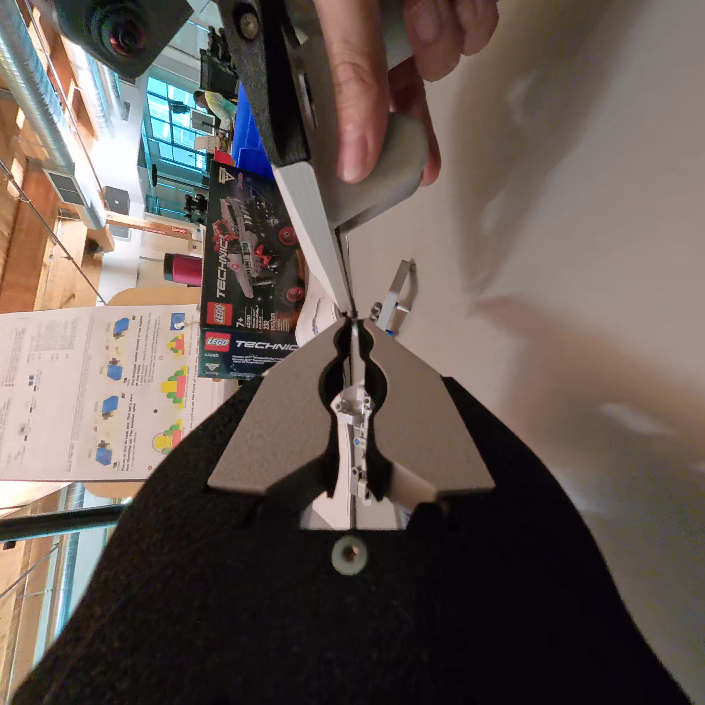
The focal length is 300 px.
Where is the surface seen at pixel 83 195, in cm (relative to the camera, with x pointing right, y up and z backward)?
(-400.9, 233.4, -440.9)

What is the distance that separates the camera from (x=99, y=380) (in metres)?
0.49

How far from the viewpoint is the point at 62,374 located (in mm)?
493

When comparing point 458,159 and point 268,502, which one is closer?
point 268,502

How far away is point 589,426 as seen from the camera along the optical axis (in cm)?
11.3

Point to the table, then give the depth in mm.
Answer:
(534,228), 137 mm

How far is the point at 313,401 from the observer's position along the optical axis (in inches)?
3.41

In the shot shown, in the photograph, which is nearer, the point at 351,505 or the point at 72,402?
the point at 351,505

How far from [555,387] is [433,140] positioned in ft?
0.43

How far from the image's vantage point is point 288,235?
46.3cm

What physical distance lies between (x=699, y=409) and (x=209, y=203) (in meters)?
0.50

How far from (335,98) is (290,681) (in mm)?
147

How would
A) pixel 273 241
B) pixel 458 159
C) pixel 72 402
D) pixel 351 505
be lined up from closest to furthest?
pixel 458 159
pixel 351 505
pixel 273 241
pixel 72 402

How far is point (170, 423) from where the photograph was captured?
47.1cm

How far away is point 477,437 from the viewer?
0.250 feet

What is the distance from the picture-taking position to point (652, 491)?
0.10 meters

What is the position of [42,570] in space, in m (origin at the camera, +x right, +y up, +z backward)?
(-4.779, -3.357, -4.564)

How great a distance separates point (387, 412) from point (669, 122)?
13.4cm
